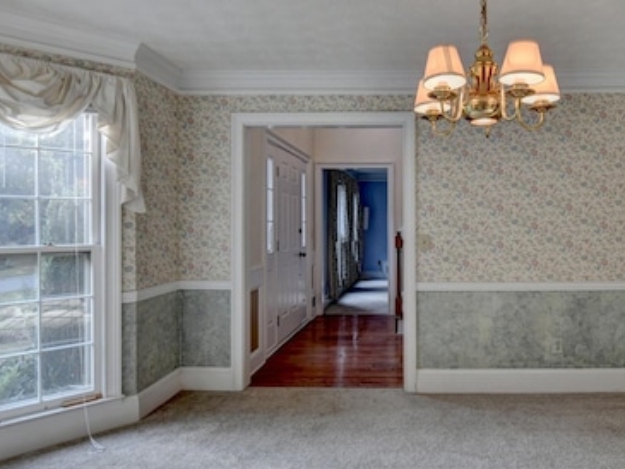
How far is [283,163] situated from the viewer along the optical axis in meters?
5.52

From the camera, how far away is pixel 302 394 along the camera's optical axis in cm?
384

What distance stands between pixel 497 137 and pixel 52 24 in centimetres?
311

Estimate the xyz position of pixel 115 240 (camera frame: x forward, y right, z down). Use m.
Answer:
(3.35, -1.26, 0.03)

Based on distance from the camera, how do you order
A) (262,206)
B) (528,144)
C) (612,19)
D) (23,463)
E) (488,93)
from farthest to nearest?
(262,206), (528,144), (23,463), (612,19), (488,93)

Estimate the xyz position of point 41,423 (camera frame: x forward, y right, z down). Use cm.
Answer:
(315, -157, 112)

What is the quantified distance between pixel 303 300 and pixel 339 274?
2.28 m

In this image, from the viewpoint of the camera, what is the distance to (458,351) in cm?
368

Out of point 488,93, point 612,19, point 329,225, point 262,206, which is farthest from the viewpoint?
point 329,225

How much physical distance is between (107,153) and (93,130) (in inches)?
7.5

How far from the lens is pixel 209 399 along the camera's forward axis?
12.5 ft

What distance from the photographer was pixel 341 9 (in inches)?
103

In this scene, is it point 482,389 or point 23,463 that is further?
point 482,389

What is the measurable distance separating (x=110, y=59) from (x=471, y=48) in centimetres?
241

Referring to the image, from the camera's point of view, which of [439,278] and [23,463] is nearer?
[23,463]

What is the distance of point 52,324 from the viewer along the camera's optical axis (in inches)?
126

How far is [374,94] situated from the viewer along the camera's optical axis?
3707 millimetres

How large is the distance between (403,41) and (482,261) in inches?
69.8

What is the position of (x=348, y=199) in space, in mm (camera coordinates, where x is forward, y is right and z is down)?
(9498, 782, -716)

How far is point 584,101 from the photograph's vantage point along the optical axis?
3427mm

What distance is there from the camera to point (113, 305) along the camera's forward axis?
3371mm

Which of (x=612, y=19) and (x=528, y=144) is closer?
(x=612, y=19)

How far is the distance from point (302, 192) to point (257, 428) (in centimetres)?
358
